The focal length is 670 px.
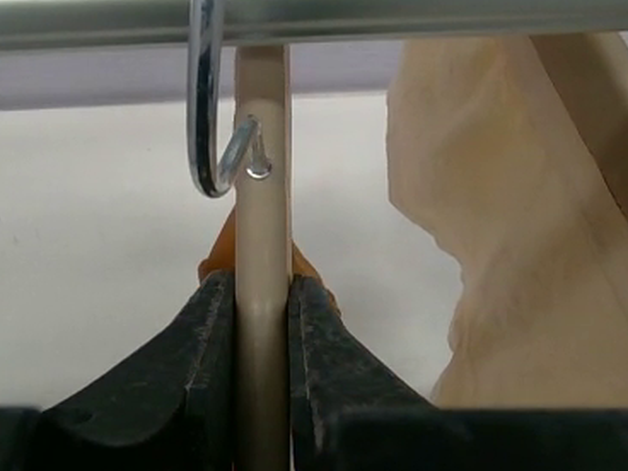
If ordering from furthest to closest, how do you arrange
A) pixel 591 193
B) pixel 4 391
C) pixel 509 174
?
pixel 4 391 → pixel 509 174 → pixel 591 193

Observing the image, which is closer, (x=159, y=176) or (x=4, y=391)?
(x=4, y=391)

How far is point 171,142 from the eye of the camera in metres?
0.621

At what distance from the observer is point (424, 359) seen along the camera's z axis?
54.3 centimetres

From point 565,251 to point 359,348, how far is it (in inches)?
6.47

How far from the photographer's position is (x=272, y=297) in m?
0.124

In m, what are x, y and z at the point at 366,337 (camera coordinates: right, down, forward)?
(0.042, 0.082, 0.550)

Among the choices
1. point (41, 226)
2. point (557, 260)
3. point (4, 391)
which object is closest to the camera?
point (557, 260)

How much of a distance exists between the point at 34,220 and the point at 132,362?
54.3 centimetres

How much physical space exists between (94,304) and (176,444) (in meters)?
0.520

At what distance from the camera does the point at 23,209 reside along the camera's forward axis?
1.946 ft

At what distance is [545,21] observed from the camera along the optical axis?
12.0 cm

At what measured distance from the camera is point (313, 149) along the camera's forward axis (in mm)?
617

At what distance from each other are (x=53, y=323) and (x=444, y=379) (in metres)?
0.320

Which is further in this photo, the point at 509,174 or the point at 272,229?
the point at 509,174

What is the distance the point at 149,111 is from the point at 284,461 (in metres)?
0.564

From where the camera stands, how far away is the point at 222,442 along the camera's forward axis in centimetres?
10.7

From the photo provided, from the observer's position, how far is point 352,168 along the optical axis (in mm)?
609

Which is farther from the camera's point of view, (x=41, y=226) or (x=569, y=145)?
(x=41, y=226)

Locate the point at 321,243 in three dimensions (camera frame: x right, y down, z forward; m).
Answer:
(0.006, 0.006, 0.581)

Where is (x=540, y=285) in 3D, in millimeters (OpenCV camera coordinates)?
(89, 20, 267)

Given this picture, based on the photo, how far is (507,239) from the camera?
0.286m

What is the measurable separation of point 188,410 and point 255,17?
0.228ft
